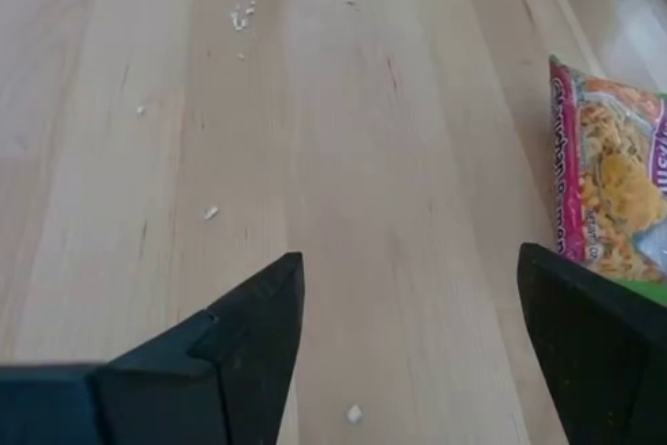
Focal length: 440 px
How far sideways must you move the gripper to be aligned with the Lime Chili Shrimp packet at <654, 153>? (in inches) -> 5.2 to the right
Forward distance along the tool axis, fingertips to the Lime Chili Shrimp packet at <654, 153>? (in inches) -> 4.4
